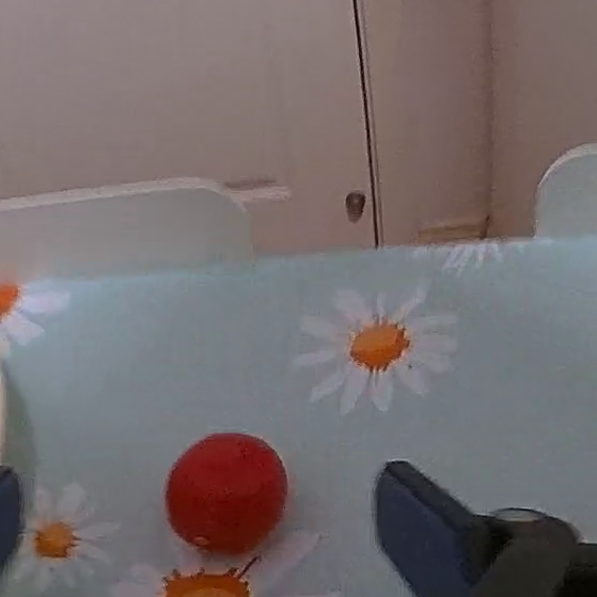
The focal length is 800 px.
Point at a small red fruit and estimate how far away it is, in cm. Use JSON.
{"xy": [226, 488], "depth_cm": 19.9}
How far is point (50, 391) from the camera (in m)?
0.269
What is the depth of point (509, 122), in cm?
105.8
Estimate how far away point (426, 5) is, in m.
1.084
